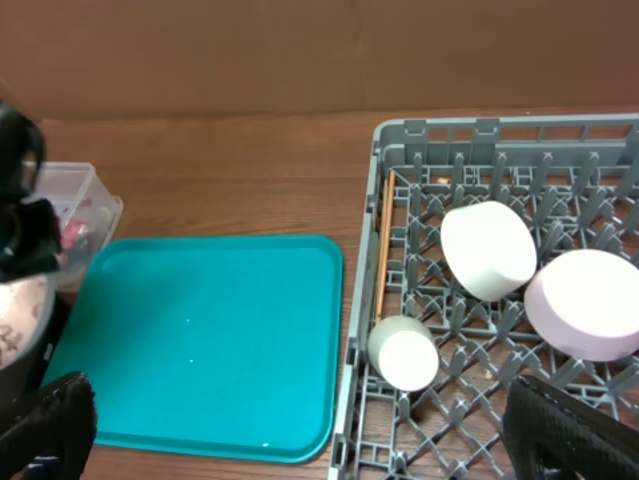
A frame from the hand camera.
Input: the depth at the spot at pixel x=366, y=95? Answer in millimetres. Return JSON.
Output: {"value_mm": 759}
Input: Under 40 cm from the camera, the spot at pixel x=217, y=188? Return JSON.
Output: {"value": false}
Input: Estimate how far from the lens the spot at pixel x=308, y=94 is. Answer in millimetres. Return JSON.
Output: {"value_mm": 777}
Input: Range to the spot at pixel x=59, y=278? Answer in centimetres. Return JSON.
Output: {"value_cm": 64.4}
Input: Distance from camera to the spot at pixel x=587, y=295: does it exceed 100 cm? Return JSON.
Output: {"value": false}
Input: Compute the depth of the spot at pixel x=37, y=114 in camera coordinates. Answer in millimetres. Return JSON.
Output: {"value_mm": 958}
